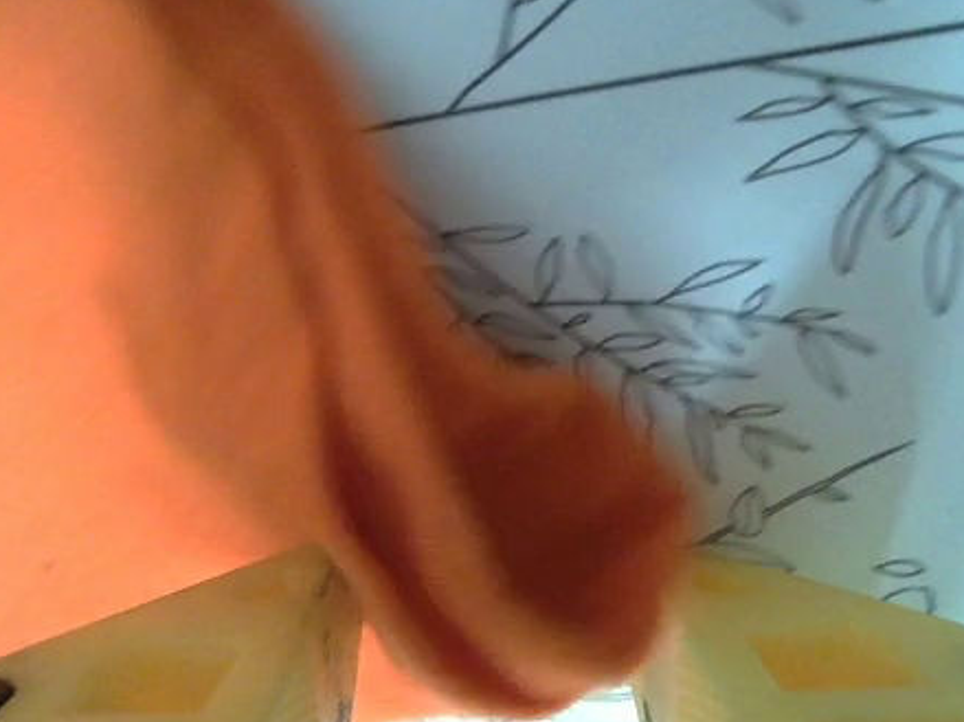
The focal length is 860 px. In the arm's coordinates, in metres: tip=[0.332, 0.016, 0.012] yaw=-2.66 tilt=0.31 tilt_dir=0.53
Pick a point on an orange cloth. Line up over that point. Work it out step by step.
Orange cloth: pixel (117, 341)
Going straight down, the gripper lands at: (498, 578)
Gap right in the picture: about -0.037 m
Gap up in the picture: about 0.028 m
Picture right, in the arm's axes = (cos(yaw), sin(yaw)) = (cos(-2.66), sin(-2.66)) = (-0.886, -0.463)
Picture up, in the arm's axes = (-sin(yaw), cos(yaw)) = (0.463, -0.886)
Move = gap right * picture right + gap up * picture up = -0.037 * (-0.886, -0.463) + 0.028 * (0.463, -0.886) = (0.046, -0.008) m
New position = tip + move = (0.332, 0.016) + (0.046, -0.008) = (0.378, 0.008) m
Distance to move = sqrt(0.046^2 + (-0.008)^2) = 0.047 m
Lined up to begin with (within 0.02 m)? 0.047 >= 0.02, so no
